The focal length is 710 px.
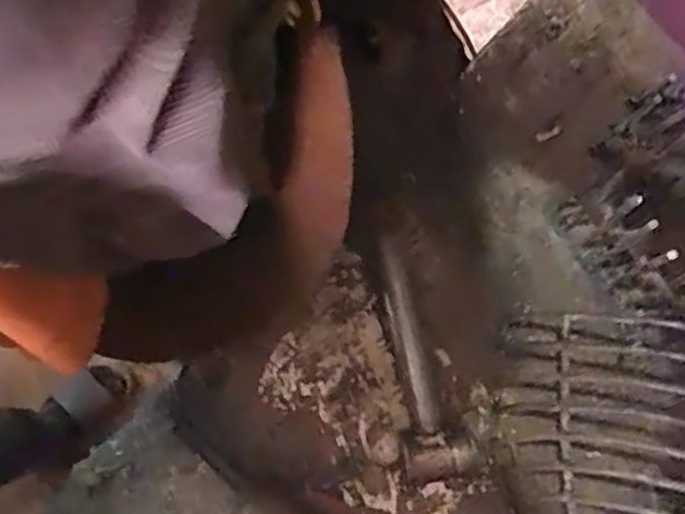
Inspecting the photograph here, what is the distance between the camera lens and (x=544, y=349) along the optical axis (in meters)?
0.526

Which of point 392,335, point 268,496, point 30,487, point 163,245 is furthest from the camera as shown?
point 30,487

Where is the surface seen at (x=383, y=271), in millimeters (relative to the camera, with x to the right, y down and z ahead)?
(31, 11, 529)

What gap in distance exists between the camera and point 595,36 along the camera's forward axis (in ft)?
1.829

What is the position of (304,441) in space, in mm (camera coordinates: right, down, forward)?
(-28, 136, 524)

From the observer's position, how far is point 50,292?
291mm

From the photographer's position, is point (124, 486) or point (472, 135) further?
point (472, 135)

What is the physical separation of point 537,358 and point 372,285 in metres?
0.135

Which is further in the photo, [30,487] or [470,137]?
[30,487]

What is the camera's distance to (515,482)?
50.9 cm

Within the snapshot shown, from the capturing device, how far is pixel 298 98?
280 mm

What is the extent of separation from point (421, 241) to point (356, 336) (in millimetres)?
90

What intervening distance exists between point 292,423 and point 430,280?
15.0cm

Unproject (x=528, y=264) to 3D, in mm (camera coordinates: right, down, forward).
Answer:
(144, 6, 544)

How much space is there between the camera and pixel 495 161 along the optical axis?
55.6cm

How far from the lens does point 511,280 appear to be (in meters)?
0.544

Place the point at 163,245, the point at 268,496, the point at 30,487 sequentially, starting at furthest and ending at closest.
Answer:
the point at 30,487, the point at 268,496, the point at 163,245

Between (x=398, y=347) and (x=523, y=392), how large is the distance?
0.329 ft

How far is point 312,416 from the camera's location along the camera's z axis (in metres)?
0.526

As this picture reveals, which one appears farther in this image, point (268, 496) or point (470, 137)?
point (470, 137)

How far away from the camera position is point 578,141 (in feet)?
1.817

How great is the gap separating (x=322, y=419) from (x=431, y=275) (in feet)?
0.448

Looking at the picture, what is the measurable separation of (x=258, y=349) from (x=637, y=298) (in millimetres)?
287
